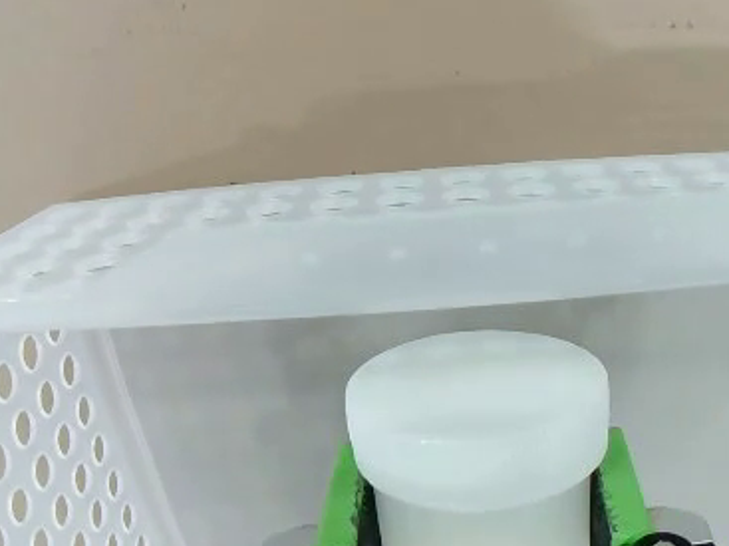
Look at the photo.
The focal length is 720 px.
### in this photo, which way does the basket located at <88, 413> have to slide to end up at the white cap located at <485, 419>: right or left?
right

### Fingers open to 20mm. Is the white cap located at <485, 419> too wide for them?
yep

